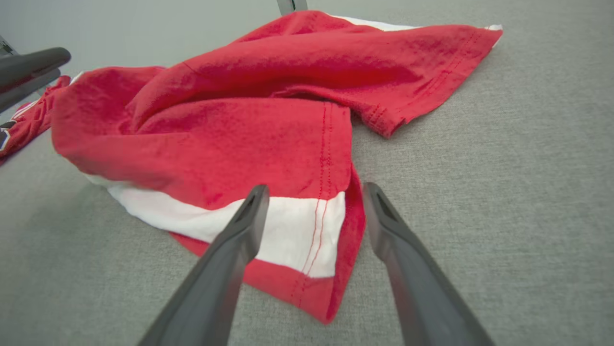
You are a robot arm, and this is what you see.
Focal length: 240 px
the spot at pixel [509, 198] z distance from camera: 12.5 cm
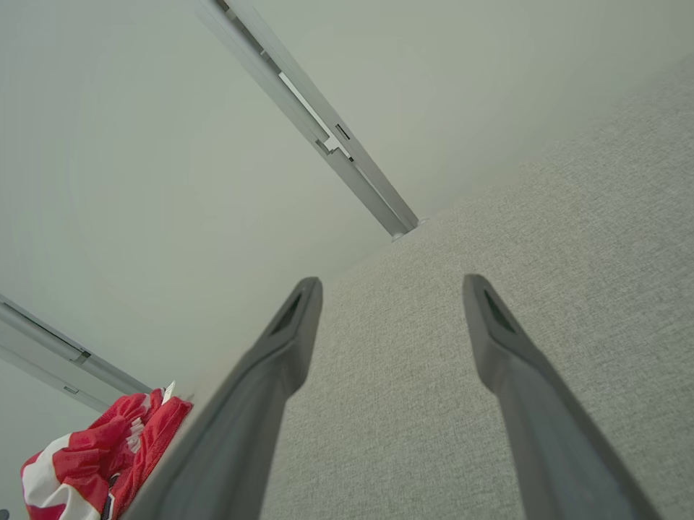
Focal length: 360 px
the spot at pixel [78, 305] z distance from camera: 104.3 cm
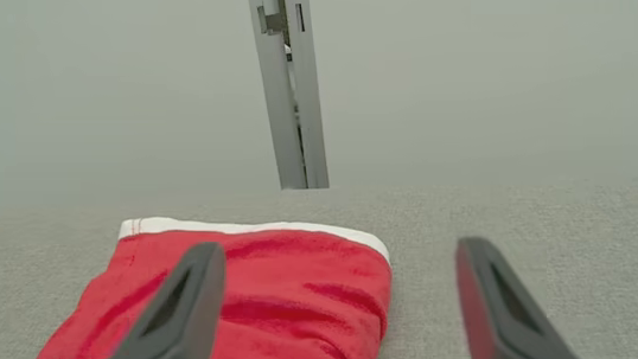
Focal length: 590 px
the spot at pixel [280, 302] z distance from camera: 28.6 cm
